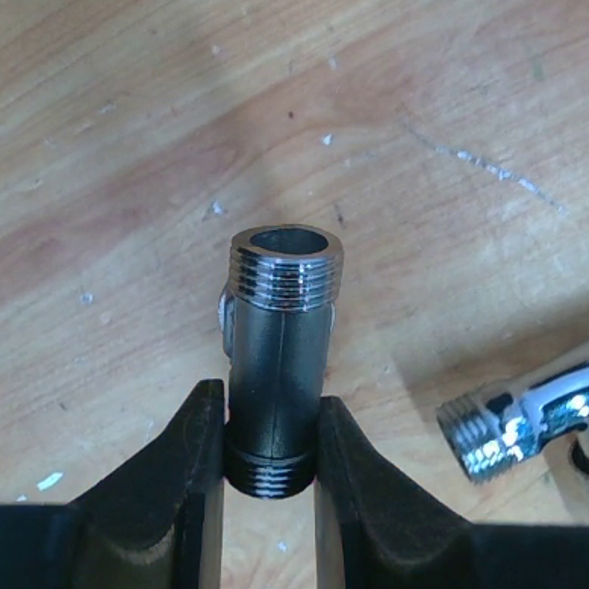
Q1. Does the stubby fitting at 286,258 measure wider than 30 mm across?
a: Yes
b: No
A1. b

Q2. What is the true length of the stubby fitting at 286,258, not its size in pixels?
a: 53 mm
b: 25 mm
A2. a

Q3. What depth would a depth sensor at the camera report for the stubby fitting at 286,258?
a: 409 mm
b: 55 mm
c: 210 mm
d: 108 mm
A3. d

